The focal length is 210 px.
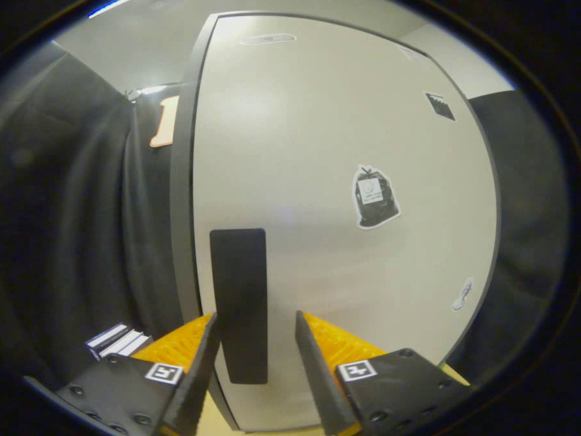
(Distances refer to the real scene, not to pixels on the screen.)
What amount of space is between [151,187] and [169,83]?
66.4 centimetres

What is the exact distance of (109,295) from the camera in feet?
1.684

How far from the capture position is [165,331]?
24.80 inches

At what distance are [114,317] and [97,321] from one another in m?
0.089

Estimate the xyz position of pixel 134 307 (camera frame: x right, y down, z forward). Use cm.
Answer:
(-63.0, 41.8, 61.6)

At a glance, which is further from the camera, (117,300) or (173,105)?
(173,105)

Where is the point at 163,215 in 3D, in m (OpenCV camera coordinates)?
(-0.459, -0.016, 0.671)

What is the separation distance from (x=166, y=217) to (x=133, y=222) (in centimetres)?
15.3

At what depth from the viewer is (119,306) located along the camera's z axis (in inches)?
21.50

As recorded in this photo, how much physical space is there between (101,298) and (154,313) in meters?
0.237

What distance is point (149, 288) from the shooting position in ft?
2.099

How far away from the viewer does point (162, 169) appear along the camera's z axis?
680 mm

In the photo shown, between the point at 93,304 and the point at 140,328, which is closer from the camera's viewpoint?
the point at 93,304

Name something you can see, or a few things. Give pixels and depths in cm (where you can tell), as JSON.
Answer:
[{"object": "small striped box", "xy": [117, 341], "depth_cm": 27.2}, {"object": "shoe cabinet door", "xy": [346, 151]}, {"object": "bag sticker", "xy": [375, 197]}]

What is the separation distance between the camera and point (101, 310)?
1.484 ft

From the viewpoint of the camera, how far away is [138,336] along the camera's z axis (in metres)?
0.326

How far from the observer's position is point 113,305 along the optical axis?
520 millimetres

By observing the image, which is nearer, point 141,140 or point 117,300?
point 117,300
